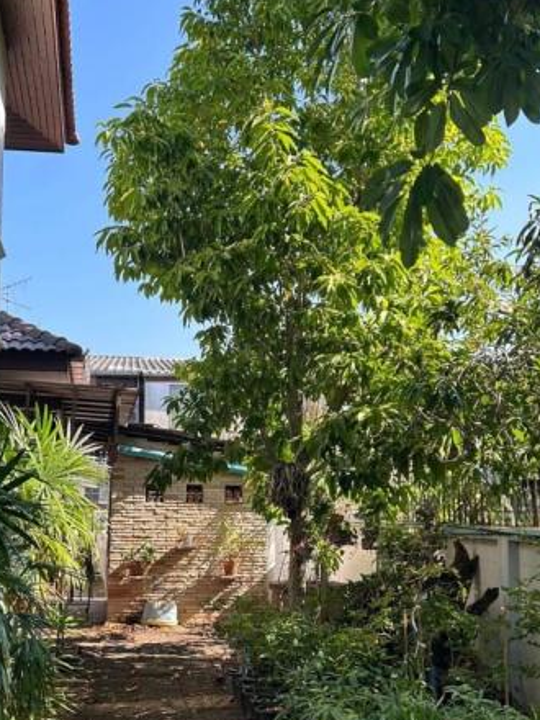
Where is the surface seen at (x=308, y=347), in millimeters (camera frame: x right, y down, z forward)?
(345, -106, 7700)

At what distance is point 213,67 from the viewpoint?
842 centimetres

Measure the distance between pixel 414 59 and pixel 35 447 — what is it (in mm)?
4786

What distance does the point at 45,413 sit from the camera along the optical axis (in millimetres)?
7404

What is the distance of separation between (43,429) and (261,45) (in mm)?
4426

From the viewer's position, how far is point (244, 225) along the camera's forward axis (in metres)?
7.35

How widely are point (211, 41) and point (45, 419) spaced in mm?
4138

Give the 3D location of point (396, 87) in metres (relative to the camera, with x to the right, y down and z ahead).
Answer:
(0.39, -0.85, 2.73)

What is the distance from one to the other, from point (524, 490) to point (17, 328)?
6.25m

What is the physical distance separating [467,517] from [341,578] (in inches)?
159

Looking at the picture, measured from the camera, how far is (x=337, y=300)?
711 centimetres

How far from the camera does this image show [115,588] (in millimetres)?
12464

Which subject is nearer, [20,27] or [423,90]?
[423,90]

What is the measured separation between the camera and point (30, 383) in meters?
8.50

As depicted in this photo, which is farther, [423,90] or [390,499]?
[390,499]

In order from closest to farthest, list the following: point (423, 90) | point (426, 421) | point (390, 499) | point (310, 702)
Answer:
point (423, 90), point (310, 702), point (426, 421), point (390, 499)

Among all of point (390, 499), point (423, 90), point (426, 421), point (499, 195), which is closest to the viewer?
point (423, 90)

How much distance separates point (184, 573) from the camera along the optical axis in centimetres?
1269

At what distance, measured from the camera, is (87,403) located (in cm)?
925

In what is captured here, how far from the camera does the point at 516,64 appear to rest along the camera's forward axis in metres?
2.69

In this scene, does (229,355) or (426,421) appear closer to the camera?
(426,421)

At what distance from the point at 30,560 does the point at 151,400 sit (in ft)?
67.3

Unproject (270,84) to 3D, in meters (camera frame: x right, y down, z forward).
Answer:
(0.00, -2.61, 8.20)
